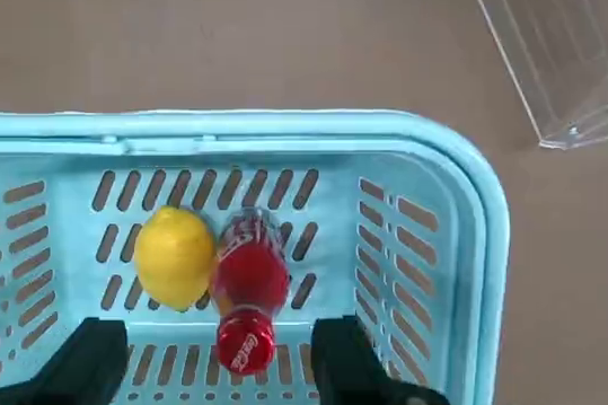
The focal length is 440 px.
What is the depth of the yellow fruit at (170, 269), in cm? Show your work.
Actual span ≈ 7.7 cm
Edge pixels: (162, 303), (186, 210)
Span in pixels = √((186 - 162)² + (303 - 210)²) = 96 px
Distance from the camera = focal length · actual span / span in pixels = 440 · 7.7 / 96 = 35.3 cm
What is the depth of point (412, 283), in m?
0.266
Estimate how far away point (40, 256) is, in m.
0.352
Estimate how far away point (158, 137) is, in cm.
20.0
